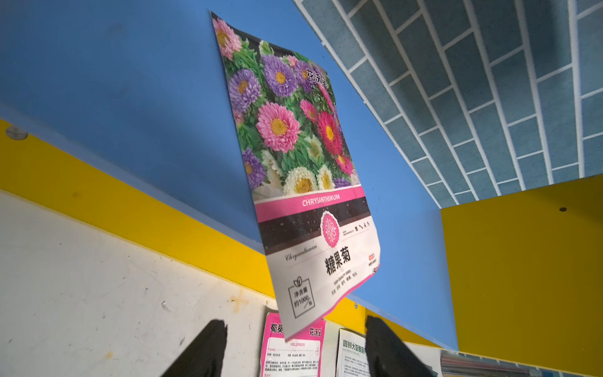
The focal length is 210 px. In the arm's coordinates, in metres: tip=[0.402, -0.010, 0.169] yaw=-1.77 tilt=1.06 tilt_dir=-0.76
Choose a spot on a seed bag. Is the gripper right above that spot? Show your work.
Seed bag: pixel (293, 163)
Going straight down, the gripper lands at: (283, 319)
Error right in the image ~ 0.008 m
Error up in the image ~ 0.084 m
Image right, in the arm's axes = (cos(yaw), sin(yaw)) = (cos(-1.77), sin(-1.77)) = (-0.198, -0.980)
Image up, in the arm's axes = (-sin(yaw), cos(yaw)) = (0.980, -0.198)
Move = error right * image right + error up * image up = 0.008 * (-0.198, -0.980) + 0.084 * (0.980, -0.198) = (0.081, -0.024) m
New position = tip + move = (0.402, -0.010) + (0.081, -0.024) = (0.483, -0.034) m
Distance to move = sqrt(0.081**2 + (-0.024)**2) = 0.084 m
Lined up (within 0.02 m)? 0.084 >= 0.02, so no
